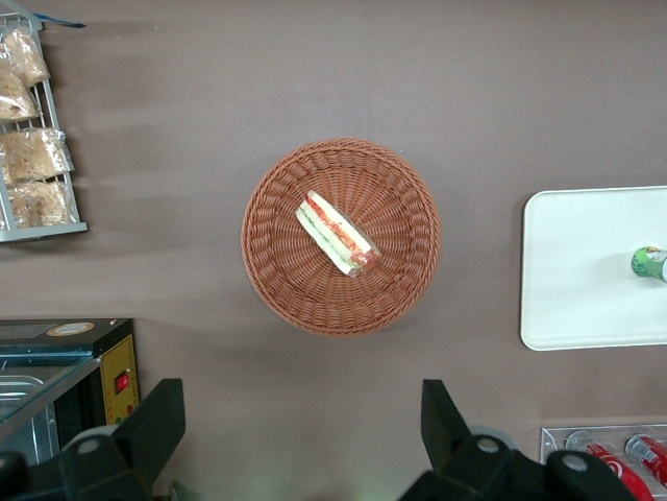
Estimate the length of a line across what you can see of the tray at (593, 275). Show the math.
Physical size ≈ 25.6 cm
Endpoints: (593, 189), (593, 348)
Size in pixels = 348 − 189 = 159 px
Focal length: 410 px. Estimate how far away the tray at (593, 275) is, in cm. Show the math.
Distance from the camera = focal length × physical size ÷ size in pixels = 410 × 25.6 ÷ 159 = 66.0 cm
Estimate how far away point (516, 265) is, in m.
0.637
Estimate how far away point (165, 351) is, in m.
0.647
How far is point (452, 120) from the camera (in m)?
0.600
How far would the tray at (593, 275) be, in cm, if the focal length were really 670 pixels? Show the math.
Distance from the camera = focal length × physical size ÷ size in pixels = 670 × 25.6 ÷ 159 = 107.9 cm
